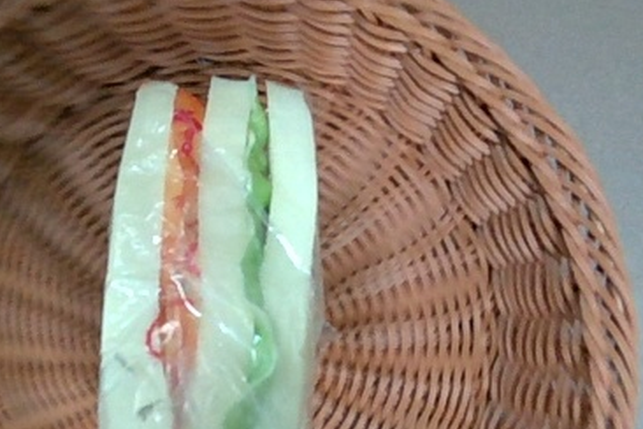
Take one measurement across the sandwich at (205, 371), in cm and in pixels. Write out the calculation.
Real span ≈ 4.1 cm
Opposite edges: (100, 365), (309, 378)
Span in pixels = √((309 − 100)² + (378 − 365)²) = 209 px
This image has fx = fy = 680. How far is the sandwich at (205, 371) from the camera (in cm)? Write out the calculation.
Distance = focal length × real span / span in pixels = 680 × 4.1 / 209 = 13.3 cm
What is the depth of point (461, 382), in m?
0.269
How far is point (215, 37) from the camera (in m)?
0.243
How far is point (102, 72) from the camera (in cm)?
25.6
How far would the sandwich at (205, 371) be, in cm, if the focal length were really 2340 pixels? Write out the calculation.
Distance = focal length × real span / span in pixels = 2340 × 4.1 / 209 = 45.9 cm
